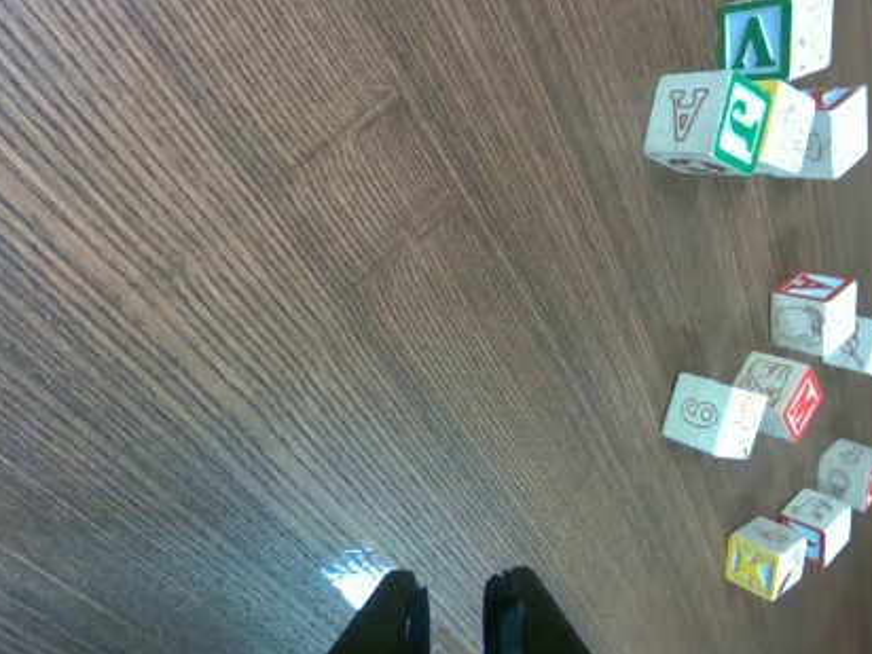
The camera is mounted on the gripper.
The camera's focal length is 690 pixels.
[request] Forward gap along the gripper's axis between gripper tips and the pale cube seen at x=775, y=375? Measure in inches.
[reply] Approx. 8.7 inches.
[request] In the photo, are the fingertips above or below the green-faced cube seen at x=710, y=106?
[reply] Below.
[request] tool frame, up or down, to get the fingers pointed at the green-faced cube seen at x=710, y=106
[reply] Up.
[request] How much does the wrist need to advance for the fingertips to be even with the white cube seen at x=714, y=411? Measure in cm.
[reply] Approx. 18.3 centimetres.
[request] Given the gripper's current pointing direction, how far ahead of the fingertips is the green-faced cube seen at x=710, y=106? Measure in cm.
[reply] Approx. 18.3 centimetres.
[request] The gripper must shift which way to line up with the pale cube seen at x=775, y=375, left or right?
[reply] Right.
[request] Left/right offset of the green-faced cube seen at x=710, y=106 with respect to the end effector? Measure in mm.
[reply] Right by 86 millimetres.
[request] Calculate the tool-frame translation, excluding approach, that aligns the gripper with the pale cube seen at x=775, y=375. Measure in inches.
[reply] Right by 5.8 inches and down by 3.0 inches.
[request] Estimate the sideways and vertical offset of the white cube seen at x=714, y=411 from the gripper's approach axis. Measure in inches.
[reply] Right by 4.2 inches and down by 2.9 inches.
